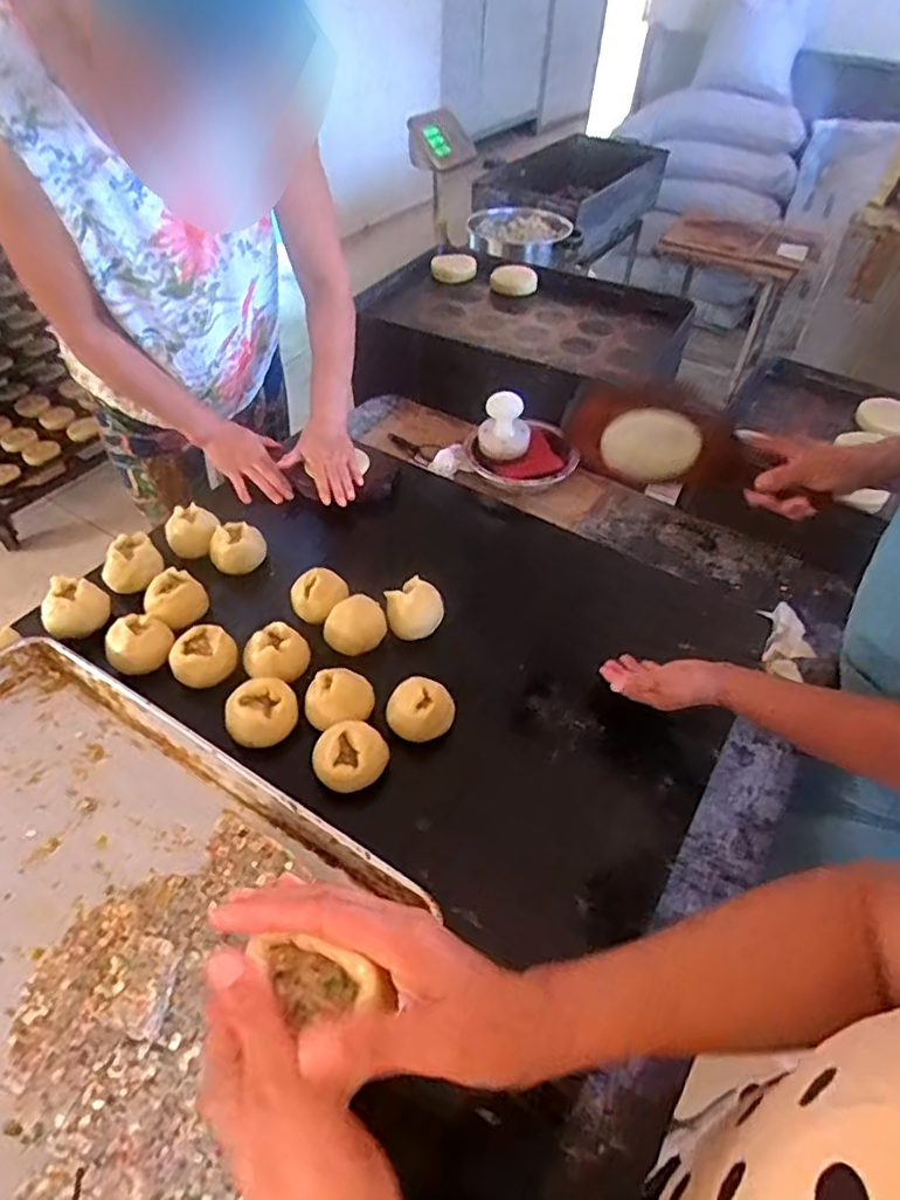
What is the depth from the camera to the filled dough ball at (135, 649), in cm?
80.9
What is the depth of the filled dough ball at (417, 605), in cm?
85.9
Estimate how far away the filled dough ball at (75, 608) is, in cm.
83.9
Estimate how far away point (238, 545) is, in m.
0.916
